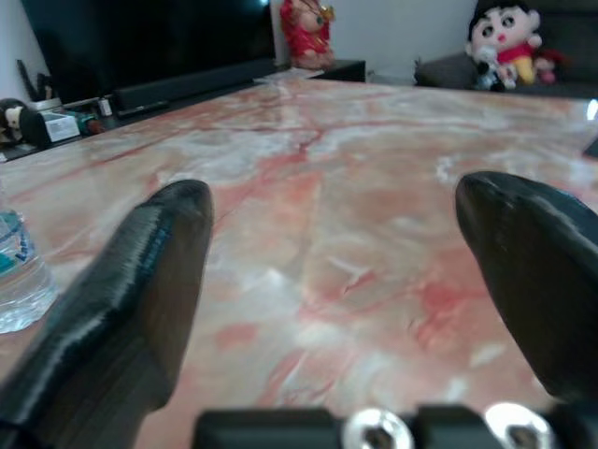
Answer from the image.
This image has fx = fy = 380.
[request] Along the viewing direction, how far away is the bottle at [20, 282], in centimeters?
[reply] ~23.9 cm
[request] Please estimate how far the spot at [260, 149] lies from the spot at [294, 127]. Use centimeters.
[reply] ~9.1 cm
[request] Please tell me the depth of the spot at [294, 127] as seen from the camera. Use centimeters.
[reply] ~55.6 cm
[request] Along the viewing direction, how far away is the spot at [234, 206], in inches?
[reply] ~14.2 in
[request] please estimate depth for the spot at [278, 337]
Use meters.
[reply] ~0.220 m
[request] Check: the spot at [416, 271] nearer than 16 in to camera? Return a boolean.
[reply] true
